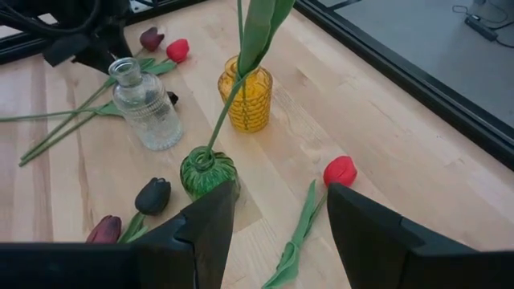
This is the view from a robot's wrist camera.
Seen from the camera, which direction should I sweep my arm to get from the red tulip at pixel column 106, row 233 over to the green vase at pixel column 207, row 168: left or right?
right
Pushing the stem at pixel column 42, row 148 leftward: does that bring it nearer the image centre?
no
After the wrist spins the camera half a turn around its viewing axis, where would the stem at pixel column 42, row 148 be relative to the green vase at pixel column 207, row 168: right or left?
right
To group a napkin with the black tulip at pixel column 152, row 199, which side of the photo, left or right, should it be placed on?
left
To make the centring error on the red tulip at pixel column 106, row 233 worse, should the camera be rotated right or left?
right
